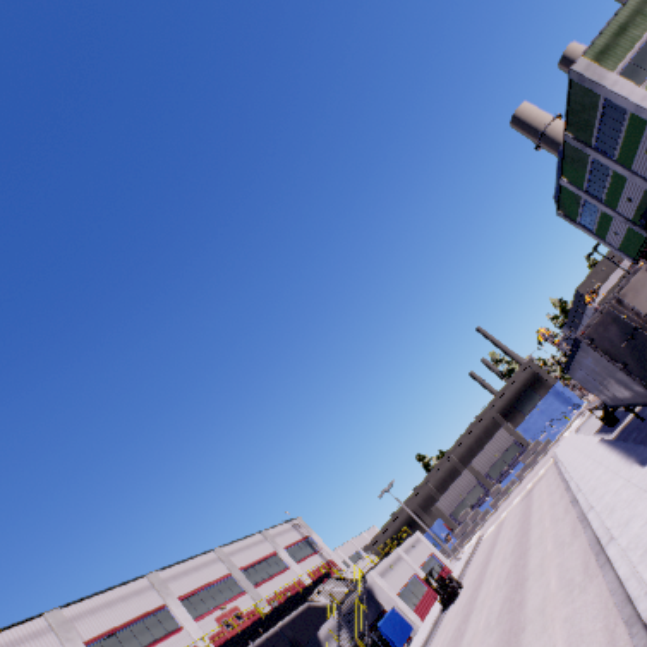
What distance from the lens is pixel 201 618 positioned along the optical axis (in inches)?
1445

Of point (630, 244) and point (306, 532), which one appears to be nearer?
point (630, 244)

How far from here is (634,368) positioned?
548 inches

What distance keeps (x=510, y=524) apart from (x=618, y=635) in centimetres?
3354

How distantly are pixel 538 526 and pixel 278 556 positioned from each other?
30.2m

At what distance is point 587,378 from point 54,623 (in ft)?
95.3

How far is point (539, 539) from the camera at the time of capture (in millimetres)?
22580

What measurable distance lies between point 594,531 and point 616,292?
632 centimetres

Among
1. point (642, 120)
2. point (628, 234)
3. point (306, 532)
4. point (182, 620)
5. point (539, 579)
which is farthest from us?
point (306, 532)

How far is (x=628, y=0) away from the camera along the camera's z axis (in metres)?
32.8

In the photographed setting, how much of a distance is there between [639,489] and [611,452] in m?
9.19

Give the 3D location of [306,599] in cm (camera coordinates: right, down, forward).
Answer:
(-126, 2345, 4634)

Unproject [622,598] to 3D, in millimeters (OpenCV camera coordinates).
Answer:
(5332, 4882, 9380)

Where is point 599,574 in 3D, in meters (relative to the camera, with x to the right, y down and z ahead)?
(6.21, 5.60, 11.83)

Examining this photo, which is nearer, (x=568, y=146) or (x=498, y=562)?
(x=498, y=562)

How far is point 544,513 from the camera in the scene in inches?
1073

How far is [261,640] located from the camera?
3867cm

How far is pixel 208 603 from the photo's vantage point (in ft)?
127

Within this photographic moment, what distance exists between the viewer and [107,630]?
31.1m

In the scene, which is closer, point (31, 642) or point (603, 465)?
point (603, 465)

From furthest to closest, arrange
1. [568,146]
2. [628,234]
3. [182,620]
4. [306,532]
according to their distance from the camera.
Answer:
[306,532] > [628,234] > [568,146] > [182,620]

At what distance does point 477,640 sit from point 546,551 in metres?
3.96

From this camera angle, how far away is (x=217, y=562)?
4306 cm
